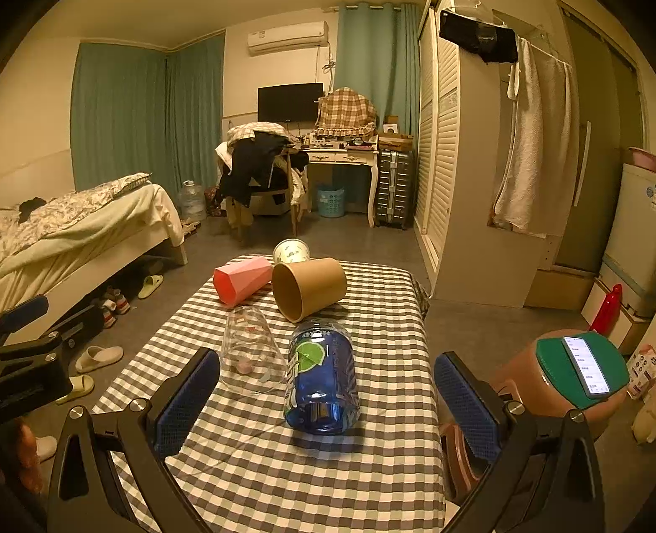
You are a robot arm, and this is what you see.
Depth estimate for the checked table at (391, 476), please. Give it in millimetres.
approx. 165 mm

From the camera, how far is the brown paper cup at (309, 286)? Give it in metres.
approx. 0.345 m

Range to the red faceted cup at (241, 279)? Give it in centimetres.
approx. 39.5 cm

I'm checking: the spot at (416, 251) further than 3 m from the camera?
no

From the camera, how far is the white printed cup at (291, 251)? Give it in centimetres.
approx. 45.6 cm

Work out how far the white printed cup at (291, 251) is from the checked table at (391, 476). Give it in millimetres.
approx. 379 mm

